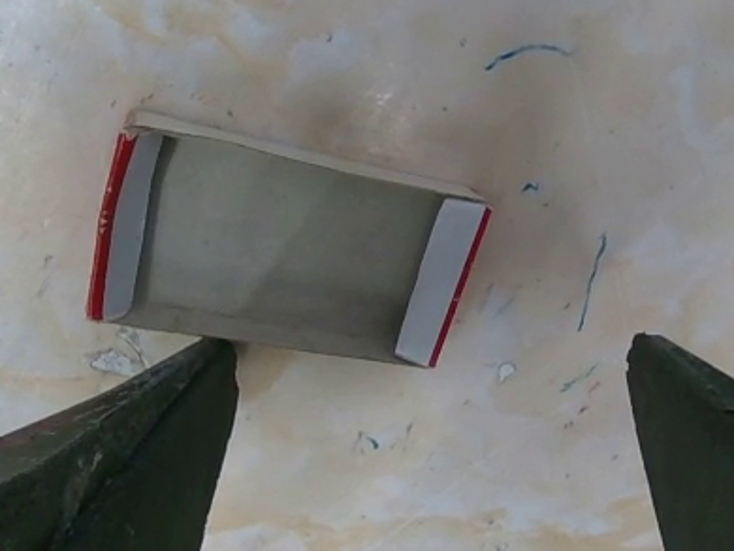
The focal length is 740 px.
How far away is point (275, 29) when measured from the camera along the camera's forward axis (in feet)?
0.428

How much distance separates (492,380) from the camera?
17.1cm

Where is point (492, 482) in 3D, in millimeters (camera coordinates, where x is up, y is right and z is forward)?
(-52, 32, 185)

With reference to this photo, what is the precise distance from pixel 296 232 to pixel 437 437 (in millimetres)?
62

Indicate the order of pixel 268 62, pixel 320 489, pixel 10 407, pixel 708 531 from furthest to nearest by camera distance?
pixel 320 489 → pixel 10 407 → pixel 268 62 → pixel 708 531

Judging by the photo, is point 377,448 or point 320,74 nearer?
point 320,74

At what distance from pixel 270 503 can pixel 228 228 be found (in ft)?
0.225

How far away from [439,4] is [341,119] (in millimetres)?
28

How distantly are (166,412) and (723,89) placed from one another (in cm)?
12.7

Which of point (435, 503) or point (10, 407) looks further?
point (435, 503)

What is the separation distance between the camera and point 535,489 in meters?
0.188

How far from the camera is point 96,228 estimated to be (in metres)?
0.141

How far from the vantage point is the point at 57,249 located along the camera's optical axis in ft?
0.464

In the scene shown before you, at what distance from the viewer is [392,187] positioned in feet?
0.480

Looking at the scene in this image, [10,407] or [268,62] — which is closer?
[268,62]

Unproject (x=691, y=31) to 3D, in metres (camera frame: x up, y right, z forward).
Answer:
(0.050, 0.066, 0.142)

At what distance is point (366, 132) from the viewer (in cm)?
14.1

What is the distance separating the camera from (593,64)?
0.142 metres

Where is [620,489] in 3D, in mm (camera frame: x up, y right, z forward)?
(-58, 68, 194)

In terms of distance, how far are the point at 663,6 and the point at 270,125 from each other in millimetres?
81

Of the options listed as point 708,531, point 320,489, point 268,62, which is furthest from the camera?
point 320,489

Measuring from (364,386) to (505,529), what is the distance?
2.43 inches

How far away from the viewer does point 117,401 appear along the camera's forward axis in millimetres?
108
